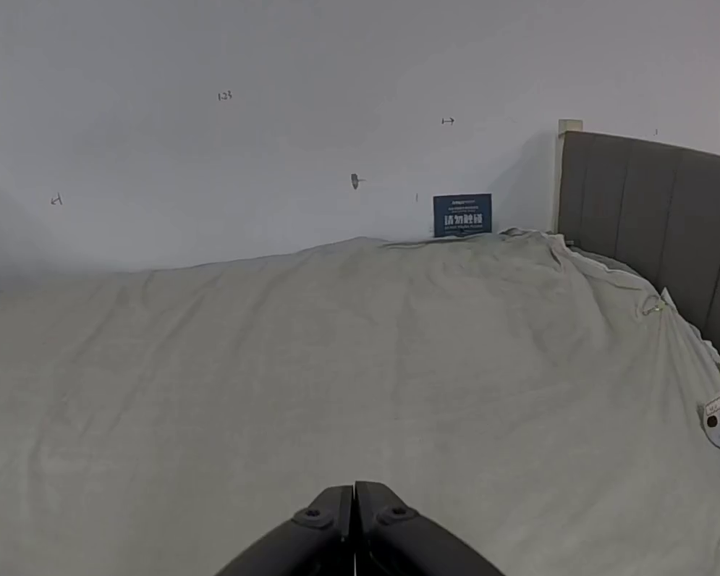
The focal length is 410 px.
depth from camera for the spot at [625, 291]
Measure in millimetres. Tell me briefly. About 675 mm from the camera.
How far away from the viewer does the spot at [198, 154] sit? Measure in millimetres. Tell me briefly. Somewhere near 1089 mm.
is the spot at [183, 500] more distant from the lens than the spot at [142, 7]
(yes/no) no
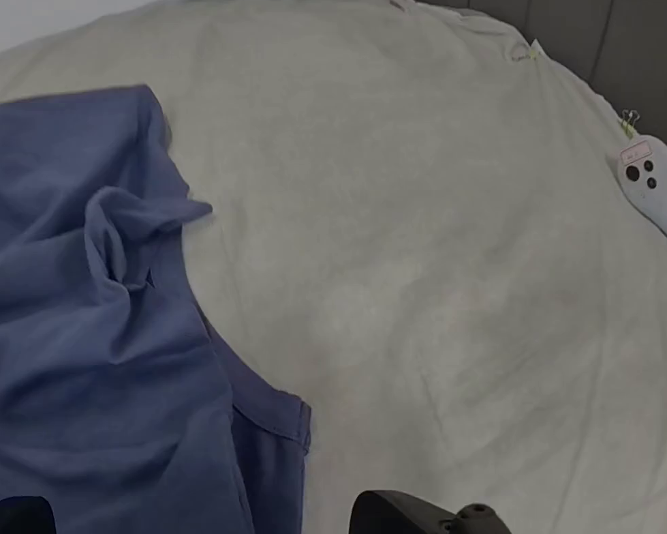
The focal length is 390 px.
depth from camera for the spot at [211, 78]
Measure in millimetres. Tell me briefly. About 338 mm from the camera.
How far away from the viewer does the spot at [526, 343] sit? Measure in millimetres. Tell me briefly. Somewhere near 185 mm.
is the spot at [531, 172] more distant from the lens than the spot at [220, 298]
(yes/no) yes
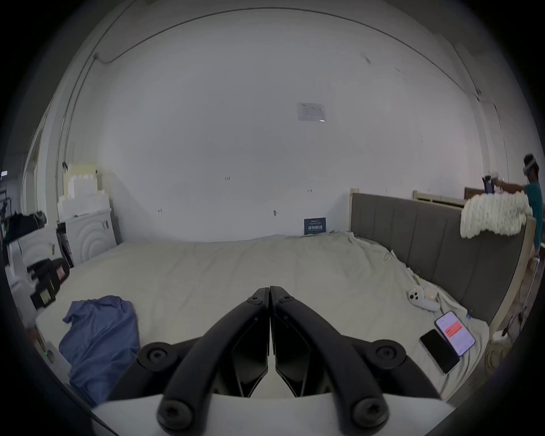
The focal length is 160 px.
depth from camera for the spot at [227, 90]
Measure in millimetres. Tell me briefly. About 1002 mm from the camera.
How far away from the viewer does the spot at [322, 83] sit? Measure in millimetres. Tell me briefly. Somewhere near 1015 mm.
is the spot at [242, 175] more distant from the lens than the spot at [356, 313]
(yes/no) yes
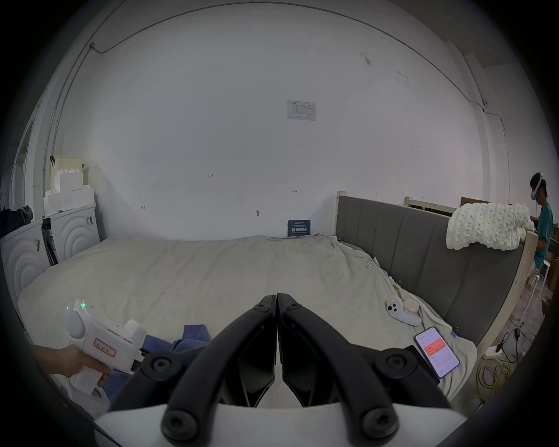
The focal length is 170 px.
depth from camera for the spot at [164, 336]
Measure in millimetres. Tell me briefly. About 311 mm from the camera.
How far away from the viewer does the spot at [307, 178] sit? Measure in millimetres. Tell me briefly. Somewhere near 1191 mm.
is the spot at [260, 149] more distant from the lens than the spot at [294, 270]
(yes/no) yes
